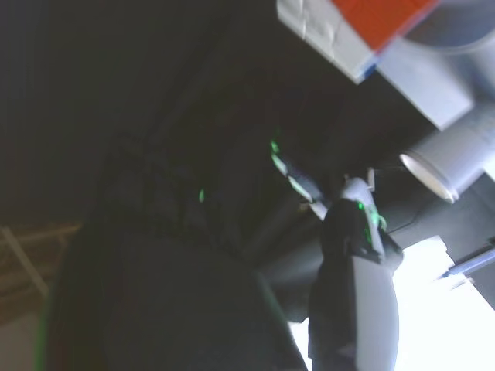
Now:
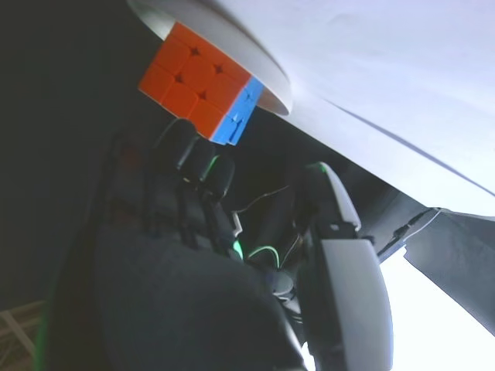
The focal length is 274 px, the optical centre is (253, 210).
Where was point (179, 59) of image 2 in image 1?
out of view
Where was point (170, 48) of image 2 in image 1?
out of view
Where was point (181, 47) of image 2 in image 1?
out of view
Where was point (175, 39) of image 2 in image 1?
out of view
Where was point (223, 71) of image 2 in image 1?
out of view
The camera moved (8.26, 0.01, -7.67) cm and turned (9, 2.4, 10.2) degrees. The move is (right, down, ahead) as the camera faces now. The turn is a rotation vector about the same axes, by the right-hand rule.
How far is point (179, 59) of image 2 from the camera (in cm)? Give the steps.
In image 1: out of view, so can't triangulate
Depth by eye ~ 22.2 cm
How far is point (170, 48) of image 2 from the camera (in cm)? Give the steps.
In image 1: out of view, so can't triangulate
Depth by eye ~ 22.0 cm
